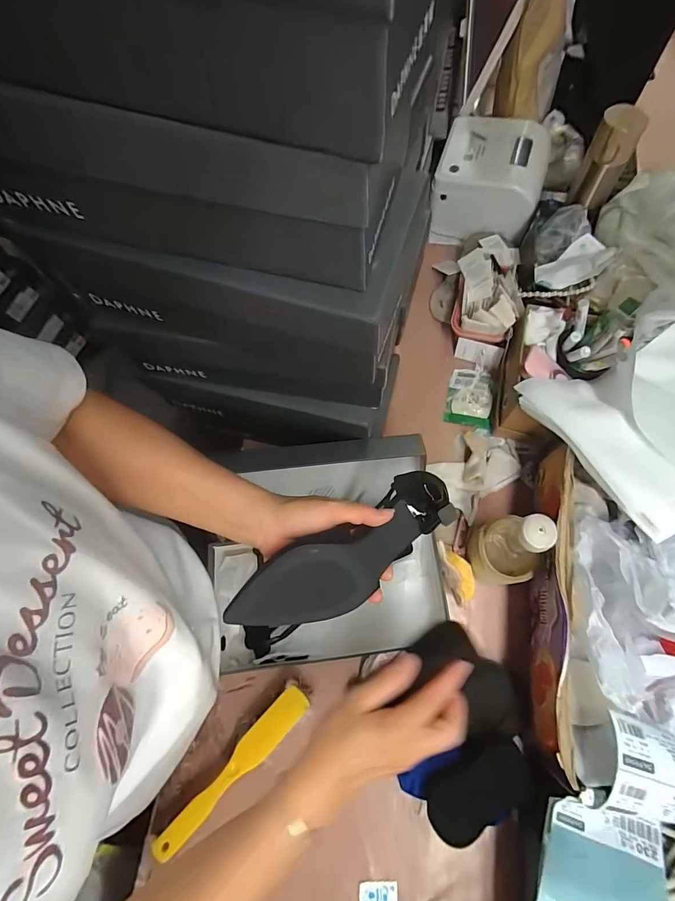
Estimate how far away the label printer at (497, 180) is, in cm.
75.9
